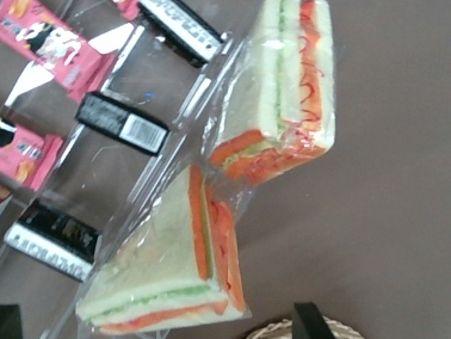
By how much should the gripper move forward to bring its tips level with the sandwich at (276, 122)? Answer: 11.7 centimetres more.
left shift needed to align gripper with the sandwich at (276, 122)? True or false? Answer: false
vertical distance from gripper axis to the sandwich at (276, 122) (gripper frame)? Answer: I'd say 5.5 centimetres up.
